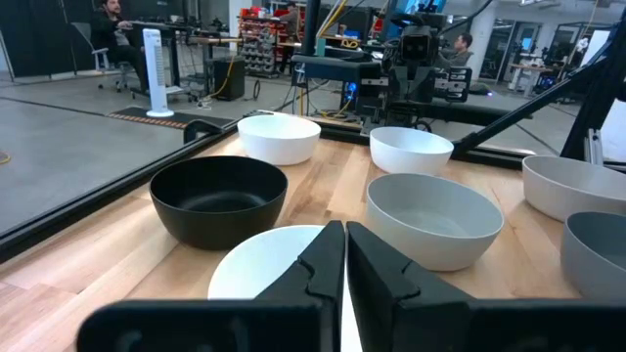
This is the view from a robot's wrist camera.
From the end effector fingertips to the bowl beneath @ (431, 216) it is 0.407 metres.
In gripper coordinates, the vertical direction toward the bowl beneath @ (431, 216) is down.
